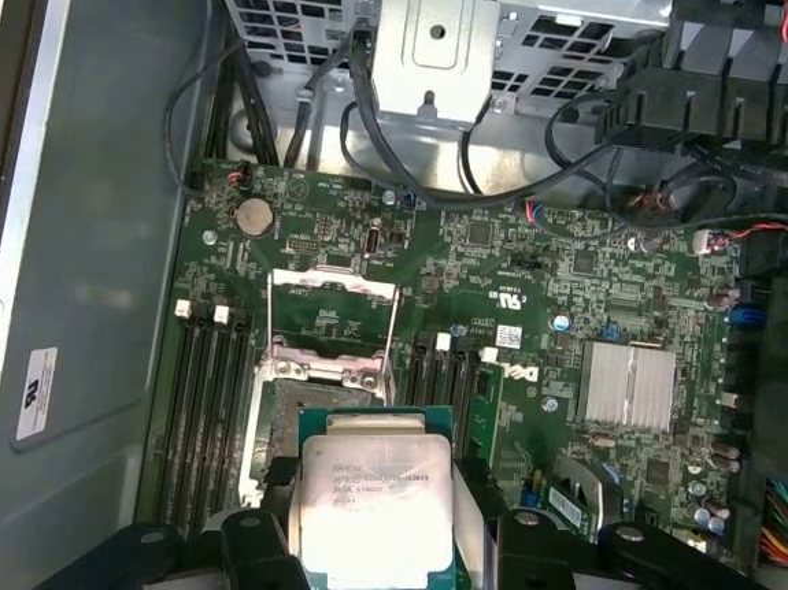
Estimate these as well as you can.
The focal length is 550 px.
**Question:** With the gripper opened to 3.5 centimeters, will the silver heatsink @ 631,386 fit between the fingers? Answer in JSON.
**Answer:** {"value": false}

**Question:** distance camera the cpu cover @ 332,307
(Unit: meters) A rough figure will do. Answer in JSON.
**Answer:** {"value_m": 0.30}

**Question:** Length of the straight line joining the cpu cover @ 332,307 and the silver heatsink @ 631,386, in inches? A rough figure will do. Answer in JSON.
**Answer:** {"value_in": 6}

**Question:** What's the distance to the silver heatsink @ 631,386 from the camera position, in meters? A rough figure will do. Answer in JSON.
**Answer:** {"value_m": 0.28}

